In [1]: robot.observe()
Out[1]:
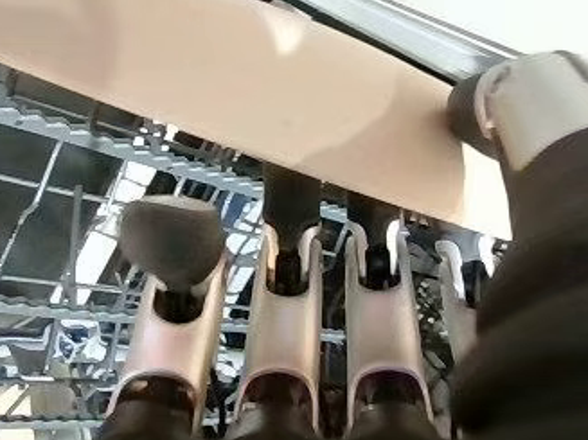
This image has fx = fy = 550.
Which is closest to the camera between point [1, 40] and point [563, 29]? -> That's point [1, 40].
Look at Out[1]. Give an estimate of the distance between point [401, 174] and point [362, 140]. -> It comes to 1.1 cm.
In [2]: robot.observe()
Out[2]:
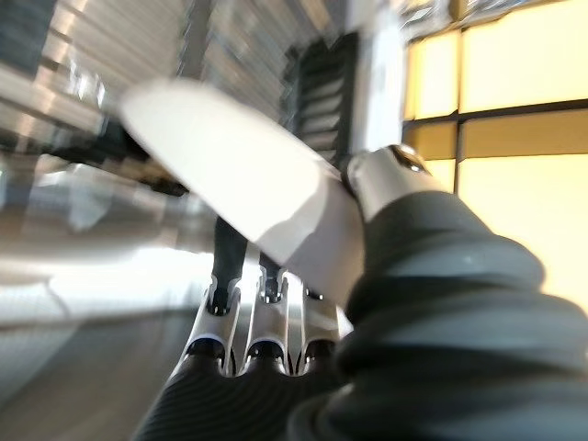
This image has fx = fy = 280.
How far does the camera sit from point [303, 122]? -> 29.6 cm or so.
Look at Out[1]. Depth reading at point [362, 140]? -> 11.1 cm.
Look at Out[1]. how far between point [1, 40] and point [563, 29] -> Somewhere around 28.4 cm.
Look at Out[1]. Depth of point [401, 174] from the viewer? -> Somewhere near 11.4 cm.
